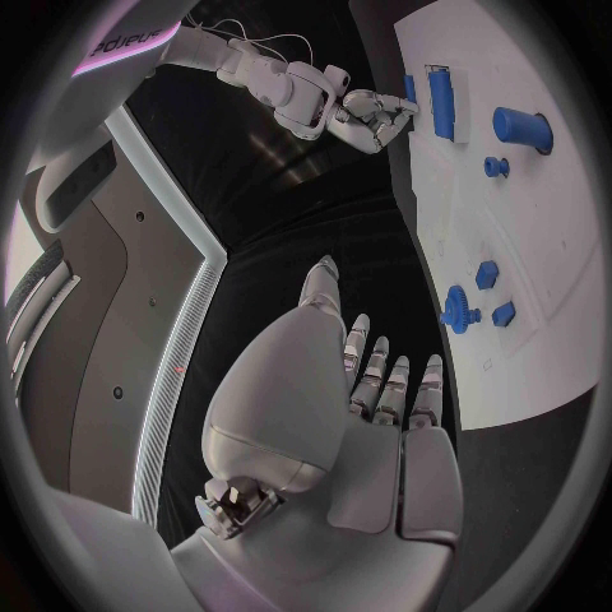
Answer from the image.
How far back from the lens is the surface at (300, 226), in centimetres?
I'd say 131.3 cm.

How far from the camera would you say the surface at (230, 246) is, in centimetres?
Around 178.5 cm.

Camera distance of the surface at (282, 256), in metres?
The depth is 1.253 m.

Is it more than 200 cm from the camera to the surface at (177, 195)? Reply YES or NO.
NO

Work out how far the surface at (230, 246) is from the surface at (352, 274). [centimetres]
About 148.1 cm, straight-line.

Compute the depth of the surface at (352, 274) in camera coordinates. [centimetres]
About 87.9 cm.

